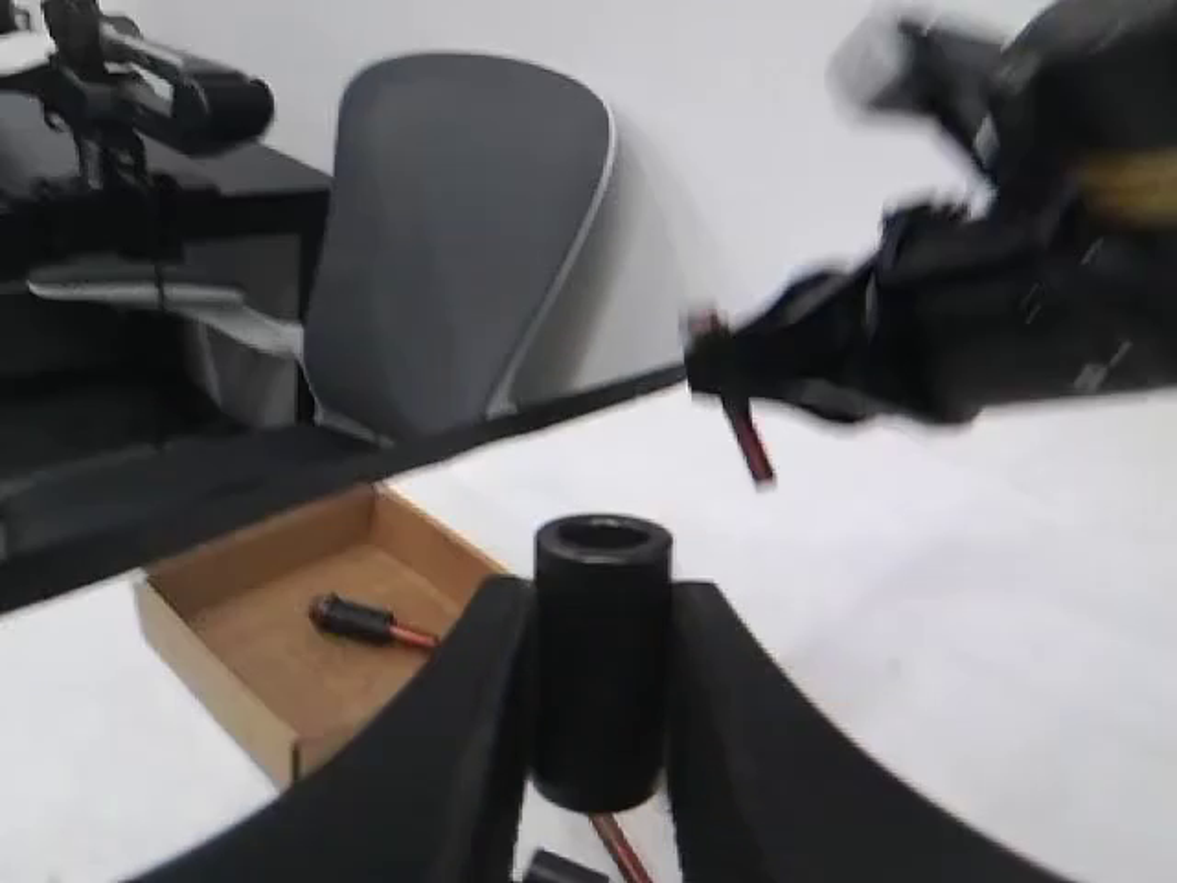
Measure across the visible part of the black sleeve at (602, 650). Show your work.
Physical span ≈ 3.5 cm
Opposite edges: (601, 814), (604, 516)
Span in the image = √((604 − 601)² + (814 − 516)²) = 298 px
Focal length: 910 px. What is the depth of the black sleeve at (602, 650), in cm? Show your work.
Distance = focal length × physical span ÷ span in the image = 910 × 3.5 ÷ 298 = 10.7 cm
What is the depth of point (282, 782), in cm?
40.9
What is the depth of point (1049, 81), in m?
0.24
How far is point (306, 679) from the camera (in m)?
0.48
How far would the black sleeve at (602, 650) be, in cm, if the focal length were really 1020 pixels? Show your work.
Distance = focal length × physical span ÷ span in the image = 1020 × 3.5 ÷ 298 = 12.0 cm
